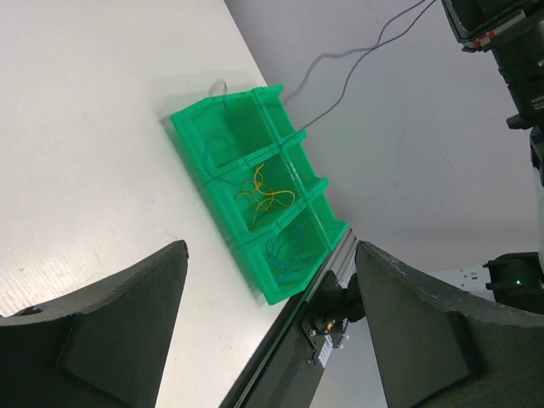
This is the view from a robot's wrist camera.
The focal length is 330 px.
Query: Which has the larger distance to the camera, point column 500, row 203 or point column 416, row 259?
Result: point column 416, row 259
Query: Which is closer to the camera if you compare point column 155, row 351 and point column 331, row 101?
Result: point column 155, row 351
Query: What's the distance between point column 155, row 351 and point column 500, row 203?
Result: 34.7 inches
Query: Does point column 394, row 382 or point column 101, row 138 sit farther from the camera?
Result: point column 101, row 138
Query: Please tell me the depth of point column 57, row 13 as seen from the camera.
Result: 18.0 inches
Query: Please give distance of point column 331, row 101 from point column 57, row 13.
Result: 23.7 inches
